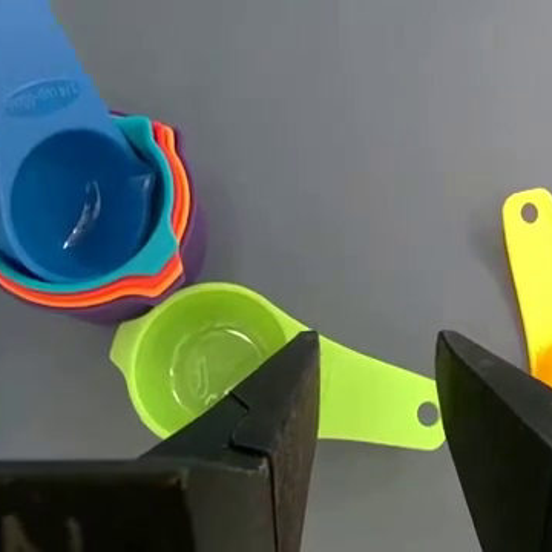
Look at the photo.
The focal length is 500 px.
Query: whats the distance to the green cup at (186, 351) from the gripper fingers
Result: Something like 5.3 in.
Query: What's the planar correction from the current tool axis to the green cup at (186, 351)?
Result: Go 3.1 in left and 2.1 in down.
